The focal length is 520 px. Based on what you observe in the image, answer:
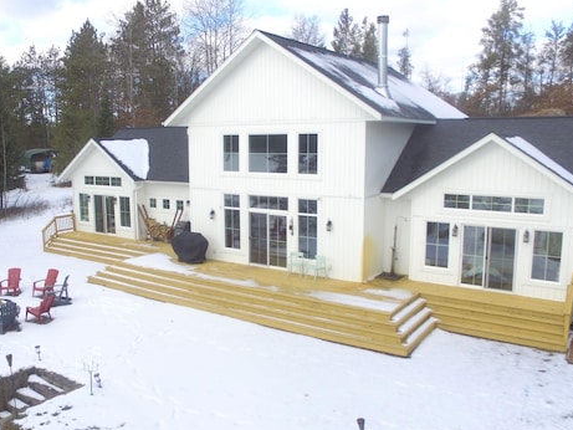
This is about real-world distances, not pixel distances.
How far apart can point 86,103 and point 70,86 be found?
1.60 meters

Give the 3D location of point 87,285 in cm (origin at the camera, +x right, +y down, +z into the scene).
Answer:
(-620, 219, 1583)

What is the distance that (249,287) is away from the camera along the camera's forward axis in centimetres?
1400

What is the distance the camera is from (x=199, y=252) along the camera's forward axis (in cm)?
1638

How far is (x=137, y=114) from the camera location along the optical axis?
34814 mm

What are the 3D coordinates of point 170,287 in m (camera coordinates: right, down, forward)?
(-3.34, 2.10, 14.80)

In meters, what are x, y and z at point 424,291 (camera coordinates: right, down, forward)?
(3.50, 1.95, 13.50)

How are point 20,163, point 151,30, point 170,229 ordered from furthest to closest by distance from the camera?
point 151,30
point 20,163
point 170,229

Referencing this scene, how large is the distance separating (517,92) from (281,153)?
114 ft

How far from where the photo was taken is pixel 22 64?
52.3 meters

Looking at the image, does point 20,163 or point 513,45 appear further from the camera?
point 513,45

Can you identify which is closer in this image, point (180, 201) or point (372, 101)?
point (372, 101)

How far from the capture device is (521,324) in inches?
473

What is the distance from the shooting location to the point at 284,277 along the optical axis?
1497 cm

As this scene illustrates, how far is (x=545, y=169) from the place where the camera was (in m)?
12.1

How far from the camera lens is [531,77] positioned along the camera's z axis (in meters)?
43.7

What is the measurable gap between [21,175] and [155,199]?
17.2m

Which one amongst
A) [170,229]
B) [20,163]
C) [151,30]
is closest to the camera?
[170,229]

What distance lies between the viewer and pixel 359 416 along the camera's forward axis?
8712mm

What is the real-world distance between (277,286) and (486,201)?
5748 millimetres

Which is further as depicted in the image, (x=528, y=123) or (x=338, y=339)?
(x=528, y=123)

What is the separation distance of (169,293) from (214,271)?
1600mm

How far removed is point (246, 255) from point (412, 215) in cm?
524
